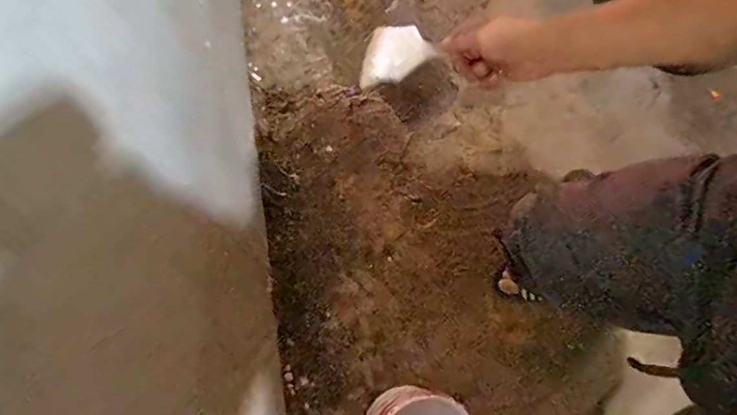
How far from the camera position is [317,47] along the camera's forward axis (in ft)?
4.524

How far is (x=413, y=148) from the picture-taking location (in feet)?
4.259

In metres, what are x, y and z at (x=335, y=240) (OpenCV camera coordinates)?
(-0.082, 0.080, 1.224)

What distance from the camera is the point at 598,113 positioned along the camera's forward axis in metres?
1.299

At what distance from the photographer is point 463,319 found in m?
1.213

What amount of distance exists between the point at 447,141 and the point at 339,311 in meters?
0.512

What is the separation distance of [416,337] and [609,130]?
0.736 m

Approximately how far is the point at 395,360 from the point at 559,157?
0.679m

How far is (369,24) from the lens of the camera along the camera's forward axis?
4.506 ft

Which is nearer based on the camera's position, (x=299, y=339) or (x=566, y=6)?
(x=299, y=339)

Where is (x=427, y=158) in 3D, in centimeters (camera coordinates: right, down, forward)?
(15.3, -12.6, 128.9)

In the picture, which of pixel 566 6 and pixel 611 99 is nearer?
pixel 611 99

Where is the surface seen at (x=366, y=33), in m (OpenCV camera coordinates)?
(-0.006, -0.476, 1.368)

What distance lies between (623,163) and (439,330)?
2.186 ft

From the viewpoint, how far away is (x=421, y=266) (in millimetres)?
1237

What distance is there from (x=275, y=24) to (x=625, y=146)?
1009mm

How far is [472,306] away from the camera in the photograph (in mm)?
1221

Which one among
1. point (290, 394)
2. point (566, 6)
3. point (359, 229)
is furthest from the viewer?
point (566, 6)

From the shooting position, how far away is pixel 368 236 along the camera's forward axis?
1.237 metres

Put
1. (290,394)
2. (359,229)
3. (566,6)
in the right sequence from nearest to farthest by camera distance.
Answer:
(290,394)
(359,229)
(566,6)

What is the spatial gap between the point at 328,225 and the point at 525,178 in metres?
0.516

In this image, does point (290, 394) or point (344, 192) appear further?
point (344, 192)

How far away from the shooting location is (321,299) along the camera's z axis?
3.836ft
